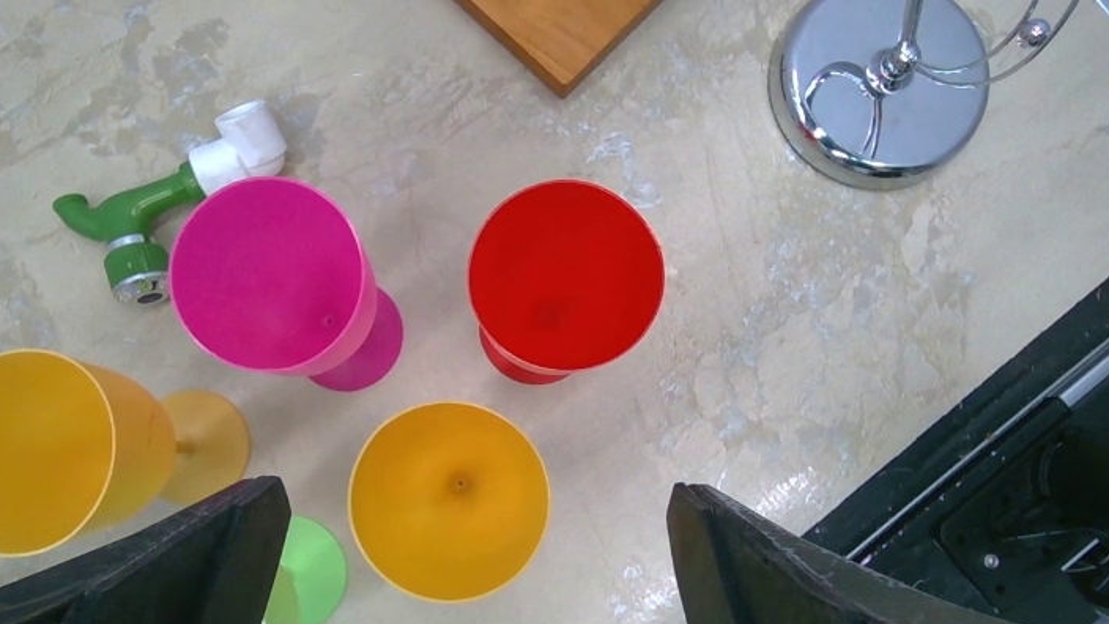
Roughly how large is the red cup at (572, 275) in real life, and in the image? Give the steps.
Actual size ≈ 8.4 cm
Opposite edges: (471, 302), (660, 253)
Size in the image = √((660 − 471)² + (302 − 253)²) = 195 px
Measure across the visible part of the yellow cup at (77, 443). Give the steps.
Actual size ≈ 7.8 cm
Opposite edges: (47, 352), (105, 525)
Size in the image = √((105 − 47)² + (525 − 352)²) = 182 px
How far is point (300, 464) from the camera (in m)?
0.441
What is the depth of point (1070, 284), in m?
0.466
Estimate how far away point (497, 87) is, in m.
0.465
